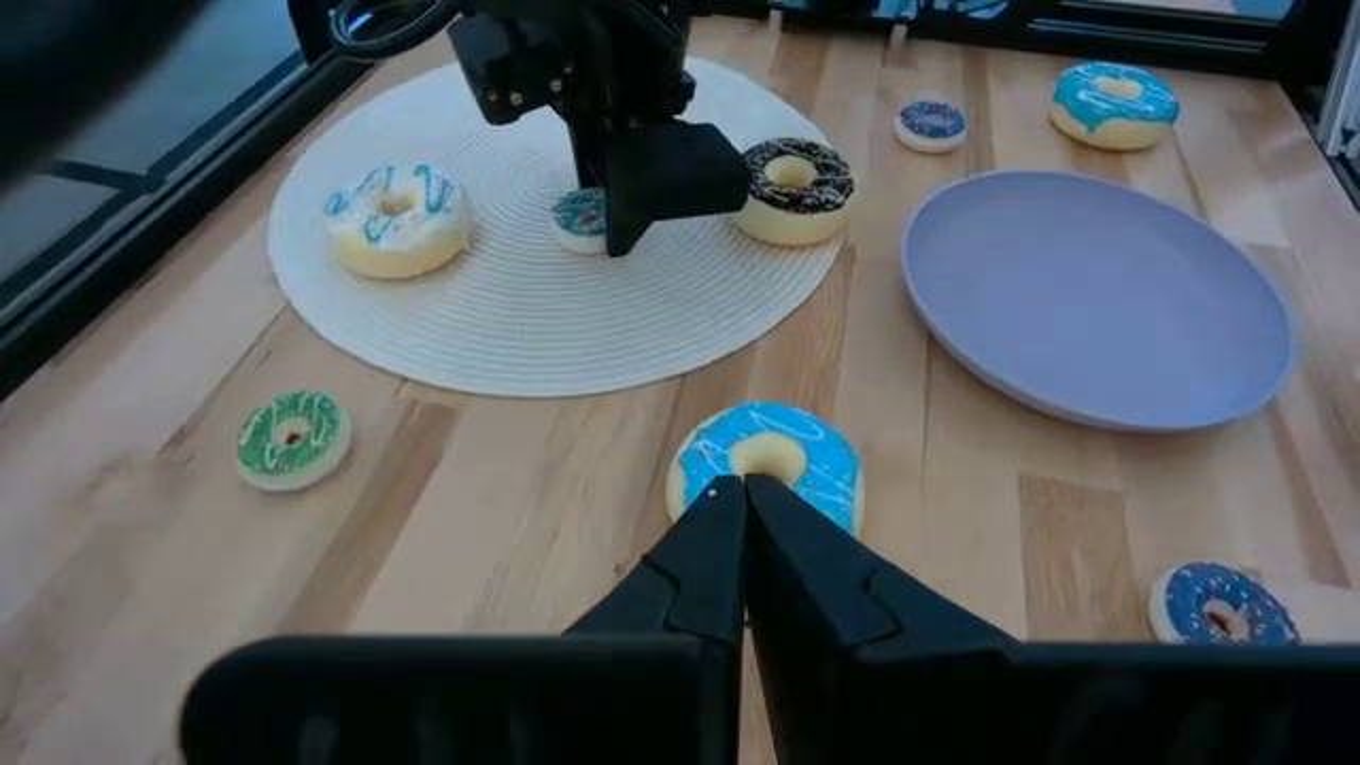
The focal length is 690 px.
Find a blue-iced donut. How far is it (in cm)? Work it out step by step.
Pixel: (761, 436)
Edges: (676, 455), (860, 472)
Span in the image = sqrt((860 - 676)**2 + (472 - 455)**2) = 185 px
Actual span ~ 7.6 cm
Distance from the camera = focal length * actual span / span in the image = 690 * 7.6 / 185 = 28.3 cm
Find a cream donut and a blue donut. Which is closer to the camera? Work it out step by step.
Cream donut: pixel (398, 219), depth ~ 37.8 cm
Blue donut: pixel (1093, 105), depth ~ 47.8 cm
Comparison: 37.8 < 47.8
Closer: cream donut
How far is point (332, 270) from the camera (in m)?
0.39
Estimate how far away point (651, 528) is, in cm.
29.7
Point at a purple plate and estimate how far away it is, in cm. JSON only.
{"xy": [1089, 296], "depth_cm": 38.4}
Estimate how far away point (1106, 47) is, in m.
0.57
